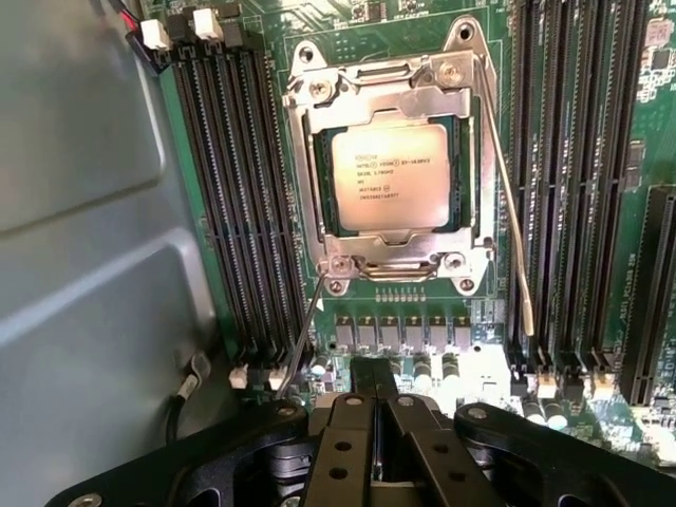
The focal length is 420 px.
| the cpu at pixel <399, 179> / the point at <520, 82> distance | 5.1 cm |
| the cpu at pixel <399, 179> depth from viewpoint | 15.4 cm |
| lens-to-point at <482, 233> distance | 16.1 cm |
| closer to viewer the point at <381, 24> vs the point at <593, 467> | the point at <593, 467> |
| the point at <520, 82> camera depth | 13.9 cm |
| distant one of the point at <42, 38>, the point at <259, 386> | the point at <259, 386> |
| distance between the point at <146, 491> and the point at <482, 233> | 13.6 cm |
